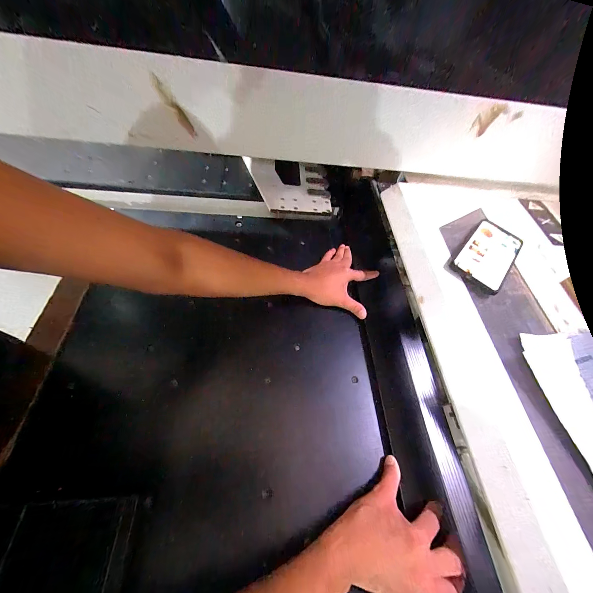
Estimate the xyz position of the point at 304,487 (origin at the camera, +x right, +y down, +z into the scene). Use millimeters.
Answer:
(13, 295, 406)

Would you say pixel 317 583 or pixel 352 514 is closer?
pixel 317 583

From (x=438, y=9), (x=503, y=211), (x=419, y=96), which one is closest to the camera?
(x=438, y=9)

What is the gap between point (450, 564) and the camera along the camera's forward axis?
0.29 m

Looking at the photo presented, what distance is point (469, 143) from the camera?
515 mm

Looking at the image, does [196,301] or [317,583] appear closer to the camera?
[317,583]

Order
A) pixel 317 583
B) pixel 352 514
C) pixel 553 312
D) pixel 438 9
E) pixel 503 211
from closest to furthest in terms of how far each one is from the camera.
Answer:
1. pixel 317 583
2. pixel 352 514
3. pixel 438 9
4. pixel 553 312
5. pixel 503 211

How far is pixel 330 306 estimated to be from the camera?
0.51 metres

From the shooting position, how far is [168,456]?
41.3cm

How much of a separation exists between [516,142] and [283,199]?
50.3 cm

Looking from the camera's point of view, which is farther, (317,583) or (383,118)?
(383,118)

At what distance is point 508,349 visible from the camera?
37.5 centimetres

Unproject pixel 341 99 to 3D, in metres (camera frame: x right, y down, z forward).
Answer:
(0.075, -0.327, 0.436)

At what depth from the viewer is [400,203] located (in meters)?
0.52

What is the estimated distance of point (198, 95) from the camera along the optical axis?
397 mm

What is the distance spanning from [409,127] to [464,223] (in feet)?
0.70

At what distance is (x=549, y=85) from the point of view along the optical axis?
0.52m

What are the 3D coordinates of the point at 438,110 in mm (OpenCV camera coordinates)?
(265, -347, 491)

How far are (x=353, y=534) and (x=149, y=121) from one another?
2.141ft

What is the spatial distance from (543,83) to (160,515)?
39.88 inches

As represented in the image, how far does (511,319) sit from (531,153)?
42.3 cm

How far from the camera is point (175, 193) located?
67.3 cm

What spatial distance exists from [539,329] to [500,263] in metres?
0.12
